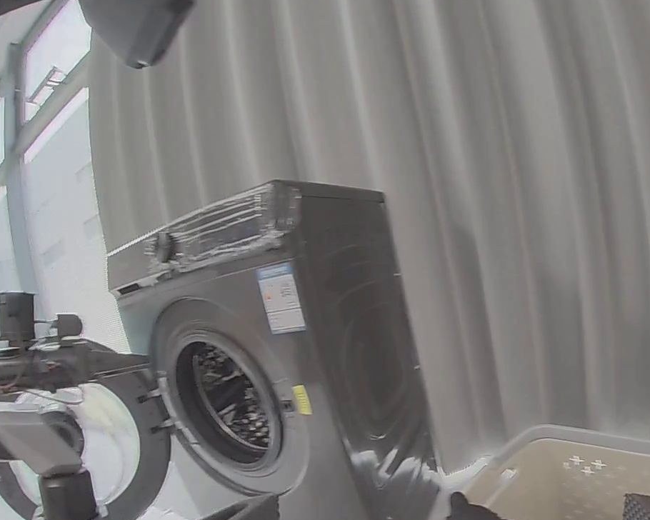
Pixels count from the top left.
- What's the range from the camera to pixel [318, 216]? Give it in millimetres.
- 672 mm.
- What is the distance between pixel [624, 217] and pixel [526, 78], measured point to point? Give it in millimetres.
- 410 mm.
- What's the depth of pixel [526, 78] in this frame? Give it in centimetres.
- 75.5 cm.
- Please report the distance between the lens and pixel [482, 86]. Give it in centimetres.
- 82.8 cm.
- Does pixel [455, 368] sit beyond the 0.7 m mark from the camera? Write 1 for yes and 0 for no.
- 1
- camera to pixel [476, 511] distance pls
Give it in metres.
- 0.365 m.
